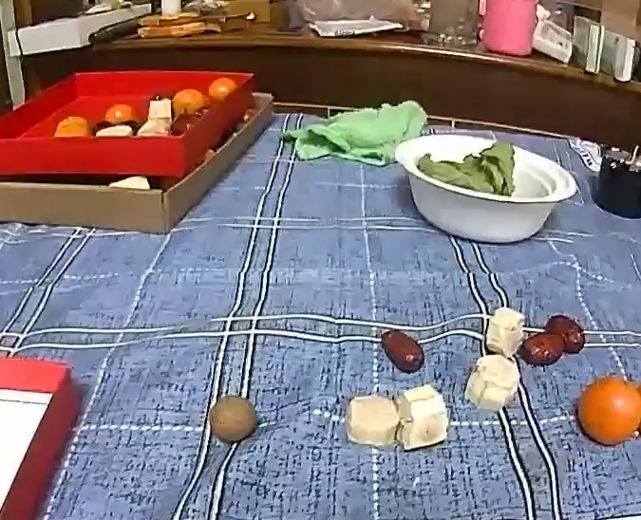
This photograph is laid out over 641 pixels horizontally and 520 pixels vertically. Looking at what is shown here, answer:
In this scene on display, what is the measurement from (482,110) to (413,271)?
1.846ft

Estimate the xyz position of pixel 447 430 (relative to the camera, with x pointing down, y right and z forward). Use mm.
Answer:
(85, 64, 280)

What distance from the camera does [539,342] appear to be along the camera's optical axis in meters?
0.33

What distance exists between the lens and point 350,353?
1.080 feet

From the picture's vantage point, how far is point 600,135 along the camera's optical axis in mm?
848

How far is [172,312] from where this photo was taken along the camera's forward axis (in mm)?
369

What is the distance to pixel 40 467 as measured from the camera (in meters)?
0.24

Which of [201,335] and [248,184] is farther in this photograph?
[248,184]

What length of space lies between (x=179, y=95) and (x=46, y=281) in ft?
0.86

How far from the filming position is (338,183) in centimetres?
56.0

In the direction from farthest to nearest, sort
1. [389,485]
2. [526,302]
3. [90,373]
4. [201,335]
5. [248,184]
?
[248,184]
[526,302]
[201,335]
[90,373]
[389,485]

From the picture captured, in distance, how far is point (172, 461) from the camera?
0.26m

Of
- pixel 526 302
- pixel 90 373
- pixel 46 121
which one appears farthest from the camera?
pixel 46 121

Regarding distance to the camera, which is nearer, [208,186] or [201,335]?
[201,335]

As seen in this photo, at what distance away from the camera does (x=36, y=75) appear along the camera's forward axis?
3.637ft

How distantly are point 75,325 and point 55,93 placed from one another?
1.351 feet

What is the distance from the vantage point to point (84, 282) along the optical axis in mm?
405

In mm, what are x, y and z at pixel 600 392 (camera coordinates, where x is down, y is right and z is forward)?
(61, 142, 266)

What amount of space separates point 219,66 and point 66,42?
340mm

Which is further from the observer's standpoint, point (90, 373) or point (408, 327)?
point (408, 327)

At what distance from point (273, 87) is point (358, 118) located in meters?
0.34

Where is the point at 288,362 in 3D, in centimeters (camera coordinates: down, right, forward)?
(5.7, -1.8, 32.4)

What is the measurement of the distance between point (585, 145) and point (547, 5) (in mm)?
396
